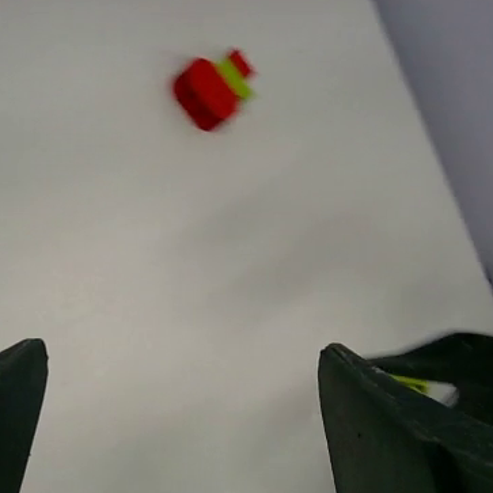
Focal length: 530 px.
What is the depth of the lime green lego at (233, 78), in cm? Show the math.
Actual size ≈ 4.1 cm
Edges: (221, 62), (248, 98)
Size in the image = √((248 − 221)² + (98 − 62)²) = 45 px
Depth = focal length × actual size ÷ size in the image = 530 × 4.1 ÷ 45 = 48.3 cm
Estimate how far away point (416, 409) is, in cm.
9.4
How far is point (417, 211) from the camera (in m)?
0.68
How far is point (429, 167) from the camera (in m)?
0.71
